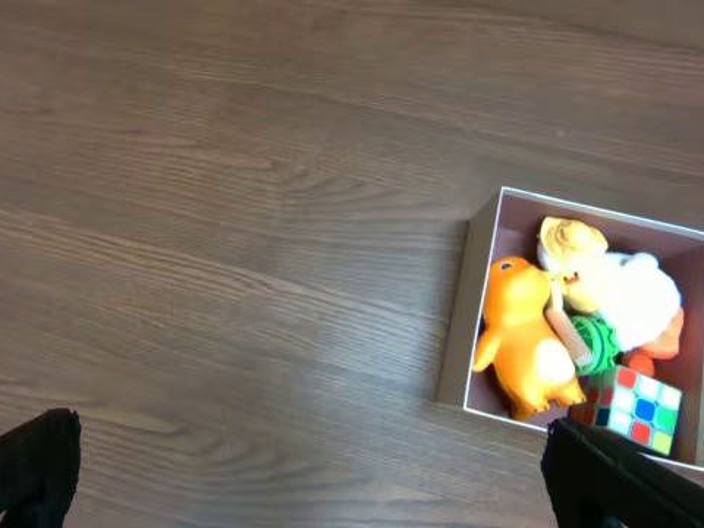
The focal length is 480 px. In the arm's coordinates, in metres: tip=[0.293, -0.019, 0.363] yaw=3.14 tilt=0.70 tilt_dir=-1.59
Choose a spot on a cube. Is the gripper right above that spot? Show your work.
Cube: pixel (631, 408)
Where the gripper would land: (307, 393)
Gap right in the image ~ 0.272 m
Gap up in the image ~ -0.010 m
Image right, in the arm's axes = (cos(yaw), sin(yaw)) = (cos(3.14), sin(3.14)) = (-1.000, 0.002)
Image up, in the arm's axes = (-sin(yaw), cos(yaw)) = (-0.002, -1.000)
Move = gap right * image right + gap up * image up = 0.272 * (-1.000, 0.002) + (-0.010) * (-0.002, -1.000) = (-0.272, 0.011) m
New position = tip + move = (0.293, -0.019) + (-0.272, 0.011) = (0.021, -0.008) m
Distance to move = sqrt((-0.272)**2 + 0.011**2) = 0.272 m
Lined up (within 0.02 m)? 0.272 >= 0.02, so no
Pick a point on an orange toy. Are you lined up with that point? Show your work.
Orange toy: pixel (521, 345)
Where the gripper would land: (307, 393)
Gap right in the image ~ 0.183 m
Gap up in the image ~ 0.042 m
Image right, in the arm's axes = (cos(yaw), sin(yaw)) = (cos(3.14), sin(3.14)) = (-1.000, 0.002)
Image up, in the arm's axes = (-sin(yaw), cos(yaw)) = (-0.002, -1.000)
Move = gap right * image right + gap up * image up = 0.183 * (-1.000, 0.002) + 0.042 * (-0.002, -1.000) = (-0.183, -0.042) m
New position = tip + move = (0.293, -0.019) + (-0.183, -0.042) = (0.110, -0.061) m
Distance to move = sqrt((-0.183)**2 + (-0.042)**2) = 0.188 m
Lined up (within 0.02 m)? 0.188 >= 0.02, so no
